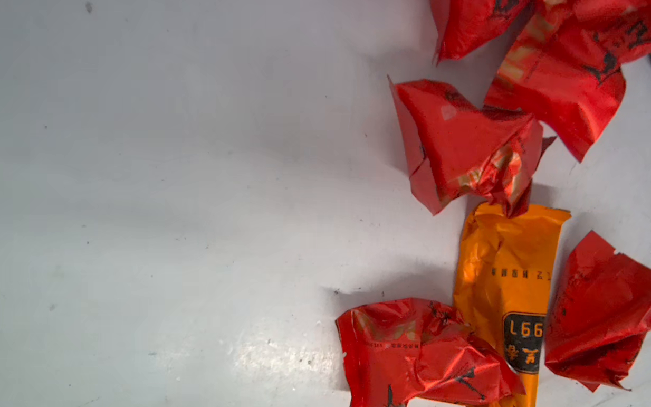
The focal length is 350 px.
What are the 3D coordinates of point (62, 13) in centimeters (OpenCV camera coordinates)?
(-9.1, -6.1, 14.6)

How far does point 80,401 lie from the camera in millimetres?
162

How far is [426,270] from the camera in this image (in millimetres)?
180

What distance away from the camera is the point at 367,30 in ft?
0.529

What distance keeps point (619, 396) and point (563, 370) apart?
9.9 centimetres

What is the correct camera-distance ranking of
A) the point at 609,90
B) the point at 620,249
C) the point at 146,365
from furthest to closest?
the point at 620,249, the point at 146,365, the point at 609,90

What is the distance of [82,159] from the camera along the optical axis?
0.152 metres

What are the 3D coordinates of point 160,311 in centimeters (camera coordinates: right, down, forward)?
(-7.1, 4.5, 16.3)

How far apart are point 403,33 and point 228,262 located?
4.88 inches

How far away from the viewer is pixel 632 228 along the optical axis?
0.198 m

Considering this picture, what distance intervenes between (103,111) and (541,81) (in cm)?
17.9

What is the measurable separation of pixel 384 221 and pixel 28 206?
0.142m

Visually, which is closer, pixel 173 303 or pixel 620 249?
pixel 173 303

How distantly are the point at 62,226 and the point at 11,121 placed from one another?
38 millimetres

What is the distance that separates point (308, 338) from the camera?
0.174 meters

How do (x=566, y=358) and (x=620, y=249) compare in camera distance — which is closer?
(x=566, y=358)

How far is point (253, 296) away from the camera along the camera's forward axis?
0.168 meters

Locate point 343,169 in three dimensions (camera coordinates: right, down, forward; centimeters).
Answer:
(1.0, -1.4, 16.7)

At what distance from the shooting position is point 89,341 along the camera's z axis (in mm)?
160

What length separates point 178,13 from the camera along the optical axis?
0.496ft

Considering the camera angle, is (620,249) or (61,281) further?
(620,249)

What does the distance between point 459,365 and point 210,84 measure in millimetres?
151

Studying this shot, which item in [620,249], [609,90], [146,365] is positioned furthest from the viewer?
[620,249]
